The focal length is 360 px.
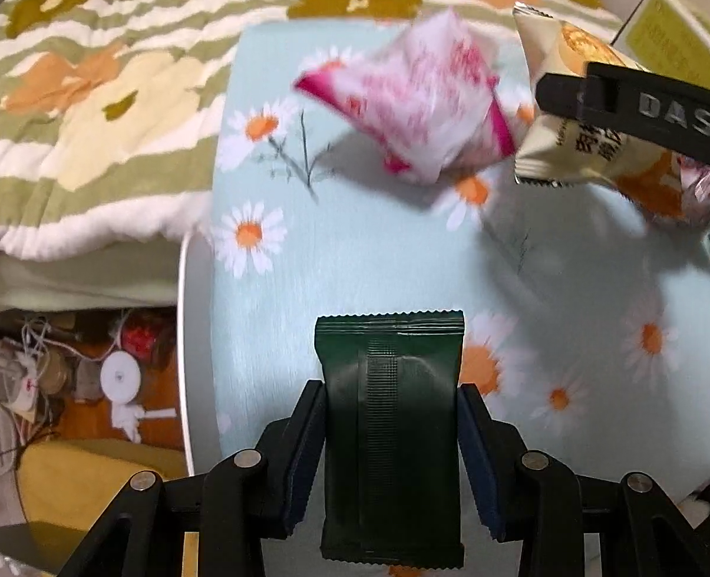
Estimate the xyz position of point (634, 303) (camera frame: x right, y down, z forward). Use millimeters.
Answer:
(184, 9, 188)

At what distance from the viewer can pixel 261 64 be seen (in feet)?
0.740

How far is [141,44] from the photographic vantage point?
48.9 cm

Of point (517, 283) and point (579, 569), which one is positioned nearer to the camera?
point (579, 569)

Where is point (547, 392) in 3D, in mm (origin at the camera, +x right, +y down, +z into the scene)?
(102, 55, 168)

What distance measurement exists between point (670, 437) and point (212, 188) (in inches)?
13.14

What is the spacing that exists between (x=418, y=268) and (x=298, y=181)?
8.2 centimetres

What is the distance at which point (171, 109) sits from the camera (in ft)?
1.387

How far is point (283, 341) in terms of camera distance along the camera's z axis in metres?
0.168

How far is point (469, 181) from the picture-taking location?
0.204m

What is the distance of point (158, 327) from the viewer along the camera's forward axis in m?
0.821

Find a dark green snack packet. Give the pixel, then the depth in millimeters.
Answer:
(391, 435), 104 millimeters

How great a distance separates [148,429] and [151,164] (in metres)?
0.696

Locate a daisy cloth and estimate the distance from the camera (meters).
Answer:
(393,246), 0.187 meters

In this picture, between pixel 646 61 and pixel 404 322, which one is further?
pixel 646 61

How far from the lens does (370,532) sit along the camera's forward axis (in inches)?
3.61

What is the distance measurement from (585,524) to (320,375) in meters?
0.128

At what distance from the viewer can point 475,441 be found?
0.082m

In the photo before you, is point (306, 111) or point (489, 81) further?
point (306, 111)

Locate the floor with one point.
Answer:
[90, 421]
